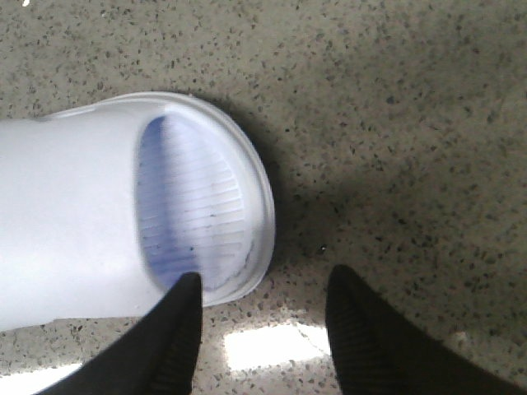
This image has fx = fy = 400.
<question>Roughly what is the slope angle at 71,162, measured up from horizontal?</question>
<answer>approximately 19°</answer>
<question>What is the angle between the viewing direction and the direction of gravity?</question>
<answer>approximately 17°</answer>
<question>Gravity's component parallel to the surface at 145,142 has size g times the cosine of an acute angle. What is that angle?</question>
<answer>approximately 5°</answer>
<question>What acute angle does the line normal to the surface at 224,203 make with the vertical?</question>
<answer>approximately 26°</answer>
